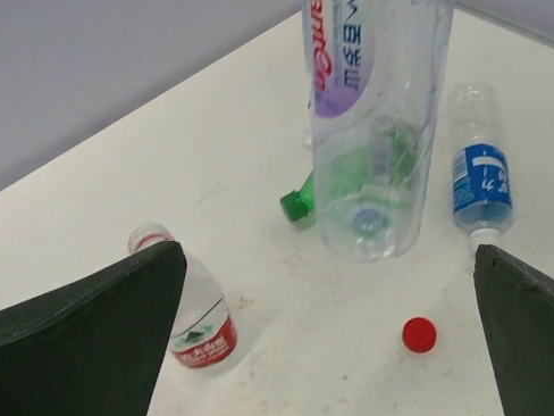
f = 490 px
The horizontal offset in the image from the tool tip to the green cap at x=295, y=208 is 5.1 centimeters left.
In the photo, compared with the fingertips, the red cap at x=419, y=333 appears lower.
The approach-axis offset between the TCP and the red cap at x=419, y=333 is 11.3 centimeters.
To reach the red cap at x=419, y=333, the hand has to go right.
